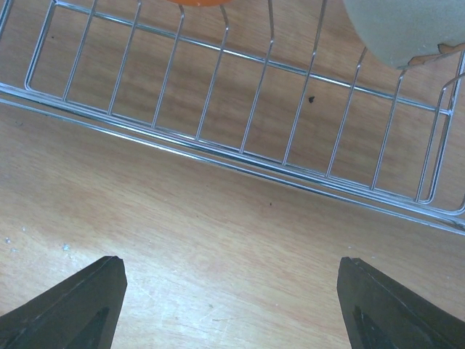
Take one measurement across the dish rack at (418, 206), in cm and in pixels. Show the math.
Real span ≈ 31.7 cm
Edges: (43, 18), (450, 133)
Span in the image = √((450 − 43)² + (133 − 18)²) = 423 px
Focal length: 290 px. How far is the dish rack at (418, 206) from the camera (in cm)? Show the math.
Depth = focal length × real span / span in the image = 290 × 31.7 / 423 = 21.7 cm
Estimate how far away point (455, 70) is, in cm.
21.9
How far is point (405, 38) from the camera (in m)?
0.129
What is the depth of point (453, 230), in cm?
21.2
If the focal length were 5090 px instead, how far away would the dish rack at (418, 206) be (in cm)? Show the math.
Depth = focal length × real span / span in the image = 5090 × 31.7 / 423 = 381.4 cm
